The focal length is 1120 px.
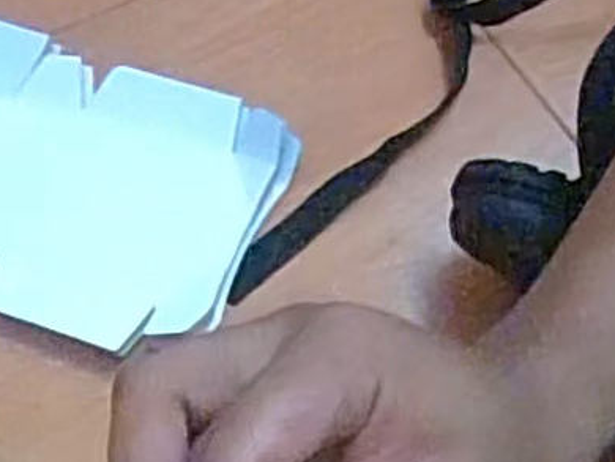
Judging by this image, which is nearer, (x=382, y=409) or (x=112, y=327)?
(x=382, y=409)

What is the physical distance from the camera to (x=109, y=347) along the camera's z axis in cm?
64.7

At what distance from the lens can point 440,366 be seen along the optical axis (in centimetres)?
29.4

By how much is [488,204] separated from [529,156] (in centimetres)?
12.0

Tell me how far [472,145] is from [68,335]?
272 millimetres

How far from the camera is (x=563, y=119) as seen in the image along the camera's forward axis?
2.273 ft

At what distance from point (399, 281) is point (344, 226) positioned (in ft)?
0.157

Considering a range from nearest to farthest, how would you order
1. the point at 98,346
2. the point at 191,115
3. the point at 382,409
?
1. the point at 382,409
2. the point at 98,346
3. the point at 191,115

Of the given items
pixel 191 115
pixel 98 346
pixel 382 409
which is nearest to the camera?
pixel 382 409

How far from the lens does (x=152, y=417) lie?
28.1 cm

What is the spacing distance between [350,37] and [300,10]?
0.040 meters

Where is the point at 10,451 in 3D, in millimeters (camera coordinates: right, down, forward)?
(-169, 124, 655)

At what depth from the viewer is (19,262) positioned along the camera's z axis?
676mm

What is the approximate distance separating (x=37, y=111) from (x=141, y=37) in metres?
0.101

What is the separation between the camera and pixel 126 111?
2.380ft

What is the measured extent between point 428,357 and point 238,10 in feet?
1.715

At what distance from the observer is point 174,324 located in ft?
2.135

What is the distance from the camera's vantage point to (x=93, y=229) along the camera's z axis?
0.690 meters

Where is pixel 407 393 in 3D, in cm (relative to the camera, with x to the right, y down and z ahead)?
(2.5, 3.9, 28.1)

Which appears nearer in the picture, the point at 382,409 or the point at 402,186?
the point at 382,409

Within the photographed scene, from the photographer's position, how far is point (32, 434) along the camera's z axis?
2.148ft

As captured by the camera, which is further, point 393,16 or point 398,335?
point 393,16

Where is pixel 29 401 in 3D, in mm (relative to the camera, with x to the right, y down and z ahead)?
(-161, 97, 662)
